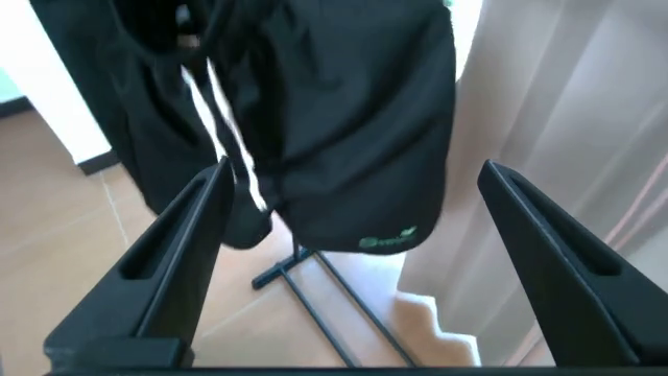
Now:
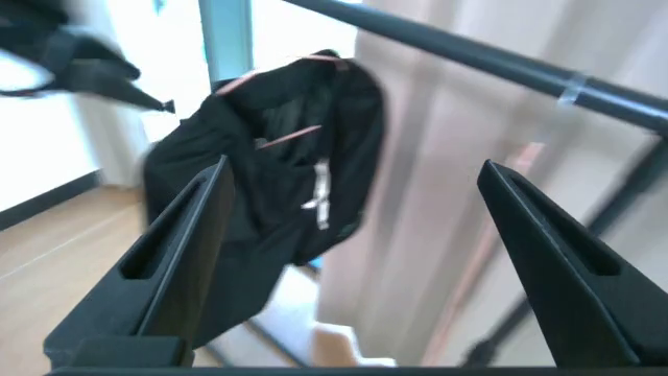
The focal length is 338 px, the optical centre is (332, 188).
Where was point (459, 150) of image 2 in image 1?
[617, 108]
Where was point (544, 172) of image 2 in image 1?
out of view
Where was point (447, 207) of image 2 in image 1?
[580, 182]
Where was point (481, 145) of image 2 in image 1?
[655, 102]
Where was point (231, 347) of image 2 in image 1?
[312, 291]
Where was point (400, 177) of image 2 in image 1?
[523, 138]
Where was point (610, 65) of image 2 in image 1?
out of view
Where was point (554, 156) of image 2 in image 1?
out of view
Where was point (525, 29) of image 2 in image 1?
out of view
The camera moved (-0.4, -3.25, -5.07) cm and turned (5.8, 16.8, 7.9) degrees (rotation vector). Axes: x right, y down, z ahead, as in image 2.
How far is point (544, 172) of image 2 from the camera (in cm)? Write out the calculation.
In image 1: out of view, so can't triangulate
Estimated depth ≈ 53.0 cm
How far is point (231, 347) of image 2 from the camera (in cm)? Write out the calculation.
In image 1: (312, 291)
Lens distortion: small
Without the rotation = (312, 291) rotated by (-5.8, -16.8, -7.9) degrees = (224, 346)
Parallax in x = 224 - 231 = -7 px, too small to triangulate
Estimated depth ≈ 120.6 cm
